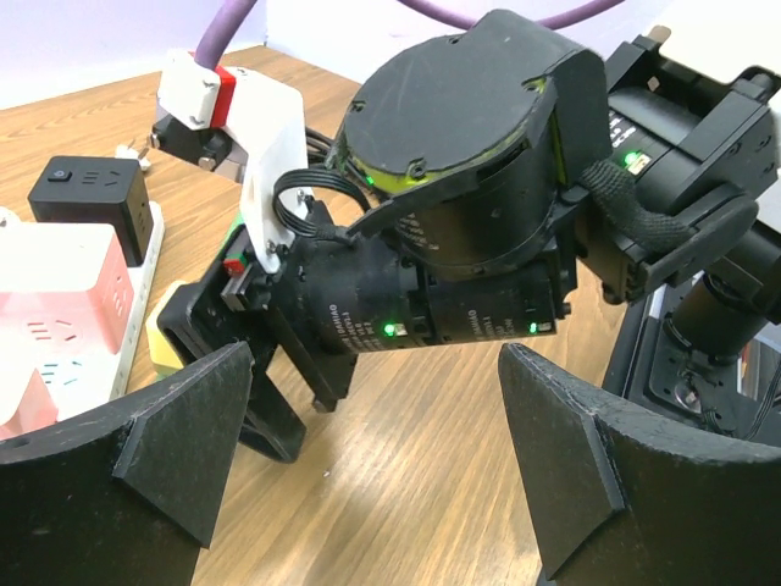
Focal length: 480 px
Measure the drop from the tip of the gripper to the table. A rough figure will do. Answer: 176 millimeters
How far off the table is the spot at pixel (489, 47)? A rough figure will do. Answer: 253 millimeters
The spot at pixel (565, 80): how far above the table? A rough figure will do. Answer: 253 millimeters
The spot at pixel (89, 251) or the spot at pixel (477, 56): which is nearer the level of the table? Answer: The spot at pixel (89, 251)
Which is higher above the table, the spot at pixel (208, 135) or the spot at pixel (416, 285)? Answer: The spot at pixel (208, 135)
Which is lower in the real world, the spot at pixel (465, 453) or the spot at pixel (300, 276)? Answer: The spot at pixel (465, 453)
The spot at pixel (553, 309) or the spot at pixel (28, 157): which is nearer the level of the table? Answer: The spot at pixel (28, 157)
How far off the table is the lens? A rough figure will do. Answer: 291 millimeters
